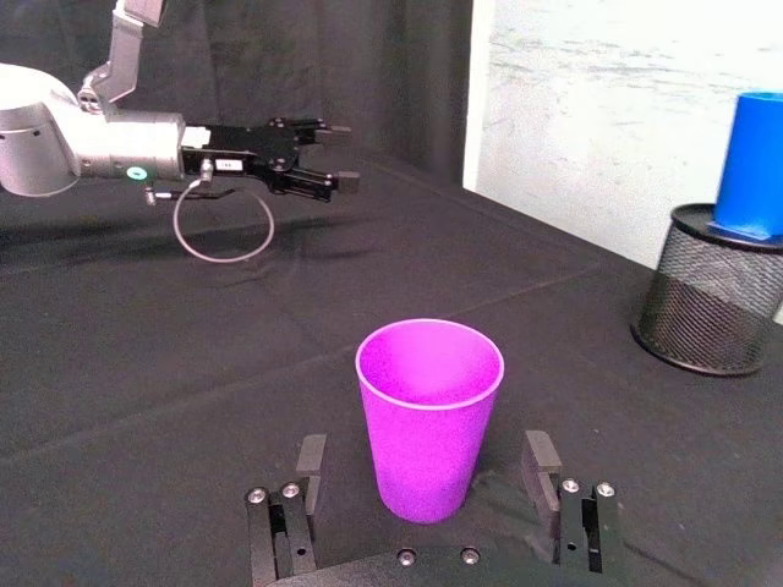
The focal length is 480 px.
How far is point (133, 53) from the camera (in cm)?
34.0
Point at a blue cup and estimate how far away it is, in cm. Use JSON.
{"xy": [753, 165], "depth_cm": 29.9}
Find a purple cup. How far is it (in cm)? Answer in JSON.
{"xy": [428, 417], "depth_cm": 18.4}
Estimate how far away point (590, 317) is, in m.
0.400
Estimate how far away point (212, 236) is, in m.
0.531
